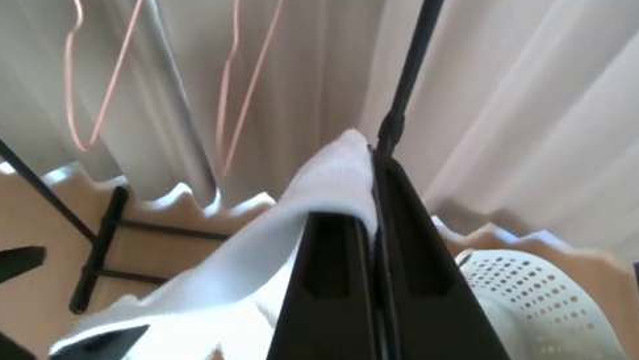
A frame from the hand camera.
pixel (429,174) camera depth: 112 cm.
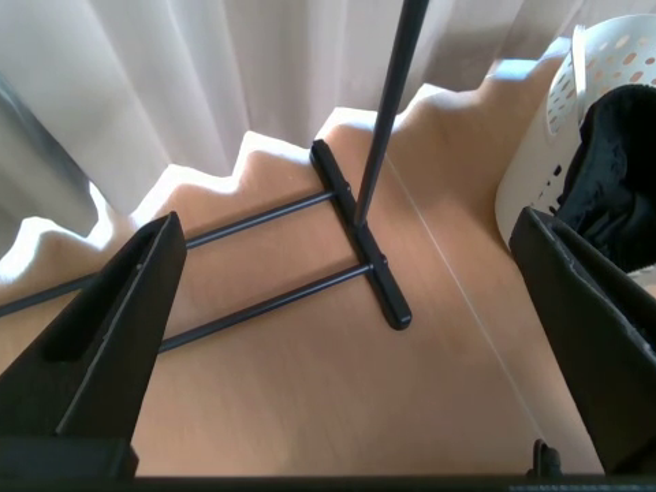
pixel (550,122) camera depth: 64 cm.
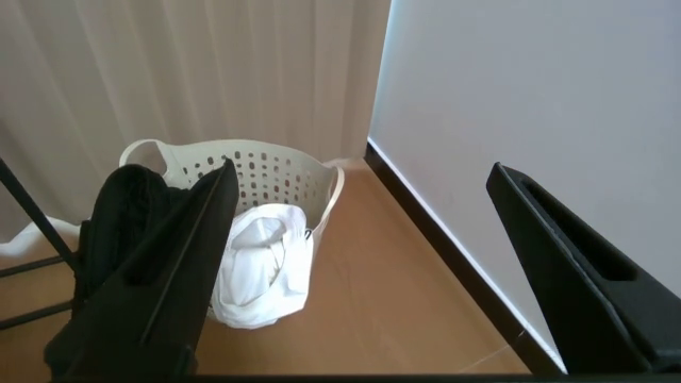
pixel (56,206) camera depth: 99 cm.
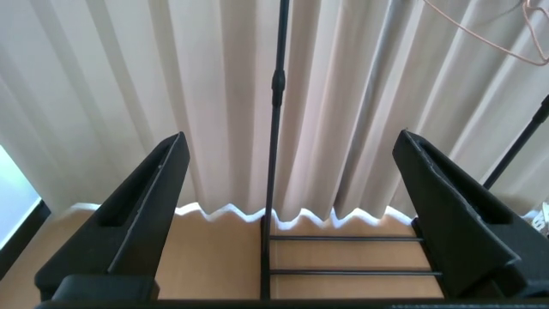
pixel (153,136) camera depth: 112 cm.
